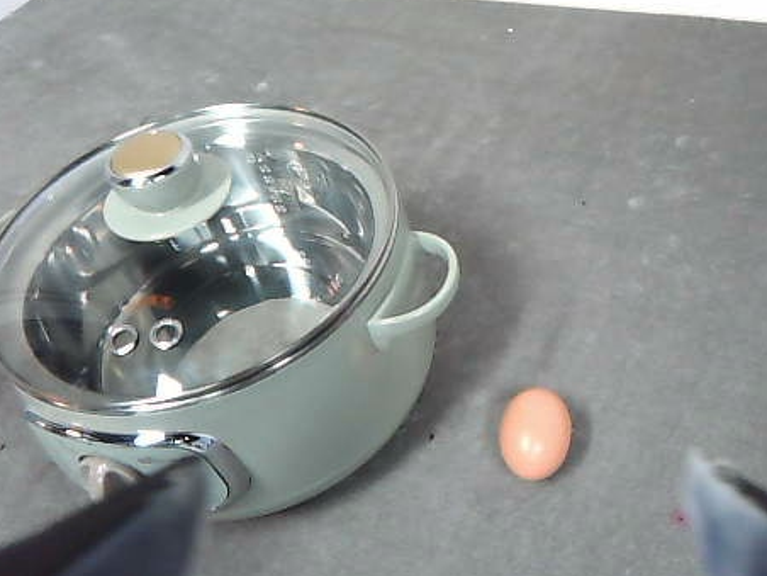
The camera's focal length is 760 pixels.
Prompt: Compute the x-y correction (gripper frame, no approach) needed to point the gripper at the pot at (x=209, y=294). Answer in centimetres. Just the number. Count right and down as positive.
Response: [-17.4, 9.8]

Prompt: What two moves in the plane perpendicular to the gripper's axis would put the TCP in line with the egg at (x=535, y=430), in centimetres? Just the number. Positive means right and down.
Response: [4.1, 14.3]

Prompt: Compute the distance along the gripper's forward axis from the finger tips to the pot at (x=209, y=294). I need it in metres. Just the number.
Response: 0.393

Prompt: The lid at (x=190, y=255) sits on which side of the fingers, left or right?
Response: left

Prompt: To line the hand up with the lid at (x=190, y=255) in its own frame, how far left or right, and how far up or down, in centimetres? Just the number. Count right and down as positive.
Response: [-17.9, 6.8]

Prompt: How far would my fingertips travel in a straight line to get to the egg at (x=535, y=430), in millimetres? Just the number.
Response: 319

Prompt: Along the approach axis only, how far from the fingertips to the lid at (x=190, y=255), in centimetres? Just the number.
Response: 38.3

